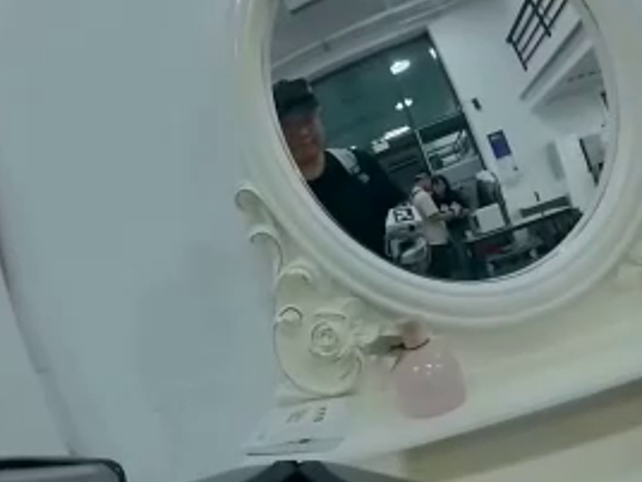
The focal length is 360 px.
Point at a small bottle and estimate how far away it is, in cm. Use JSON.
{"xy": [432, 384], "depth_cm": 36.9}
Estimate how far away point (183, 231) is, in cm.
55.2
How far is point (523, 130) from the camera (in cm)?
40.4
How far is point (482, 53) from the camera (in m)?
0.40
